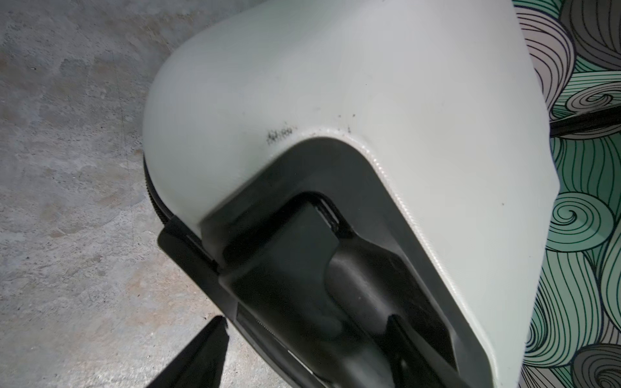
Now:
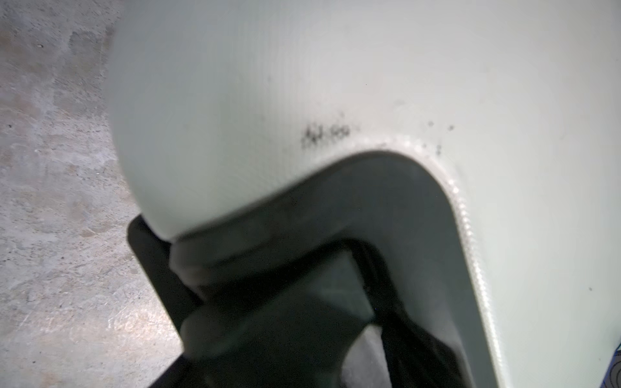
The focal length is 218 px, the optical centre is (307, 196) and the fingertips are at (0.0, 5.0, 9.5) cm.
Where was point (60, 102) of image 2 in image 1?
[45, 114]
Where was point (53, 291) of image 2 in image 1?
[12, 292]
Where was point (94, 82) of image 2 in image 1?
[79, 99]
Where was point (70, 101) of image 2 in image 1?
[55, 113]
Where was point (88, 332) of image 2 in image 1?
[45, 338]
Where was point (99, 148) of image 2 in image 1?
[78, 155]
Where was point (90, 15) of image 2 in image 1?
[82, 47]
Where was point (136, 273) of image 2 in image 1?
[103, 275]
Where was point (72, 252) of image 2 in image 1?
[38, 252]
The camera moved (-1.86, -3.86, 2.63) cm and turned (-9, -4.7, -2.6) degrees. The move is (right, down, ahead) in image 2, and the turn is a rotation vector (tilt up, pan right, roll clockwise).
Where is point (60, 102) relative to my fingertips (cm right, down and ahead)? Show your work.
In image 1: (45, 114)
Lens distortion: small
Corrected for the turn = (45, 114) rotated by (9, 4.7, 2.6) degrees = (72, 70)
Disparity in y = 70 - 102 = -32 px
Pixels from centre = 70 - 196 = -126 px
Depth = (focal length * move down - pixels from centre * move ahead) / disparity = (218 * (-3.86) - (-126) * 2.63) / (-32) = (-841.48 - (-331.38)) / (-32) = -510.1 / (-32) = 15.9 cm
Right of the camera: about -18.1 cm
Down from the camera: about -6.5 cm
From the fingertips = (right, down, depth) - fingertips = (-18.1, -6.5, 15.9) - (0.0, 5.0, 9.5) = (-18.1, -11.5, 6.4) cm
Is that point where the fingertips would close? no
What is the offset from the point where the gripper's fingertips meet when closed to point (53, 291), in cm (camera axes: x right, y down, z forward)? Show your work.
In image 1: (12, 292)
Lens distortion: small
Corrected for the turn = (12, 292) rotated by (9, 4.7, 2.6) degrees = (67, 236)
Disparity in y = 236 - 291 = -55 px
Pixels from centre = 236 - 196 = 40 px
Depth = (focal length * move down - pixels from centre * move ahead) / disparity = (218 * (-3.86) - 40 * 2.63) / (-55) = (-841.48 - 105.2) / (-55) = -946.68 / (-55) = 17.2 cm
Right of the camera: about -20.2 cm
Down from the camera: about 7.0 cm
From the fingertips = (right, down, depth) - fingertips = (-20.2, 7.0, 17.2) - (0.0, 5.0, 9.5) = (-20.2, 2.0, 7.7) cm
Is that point where the fingertips would close? no
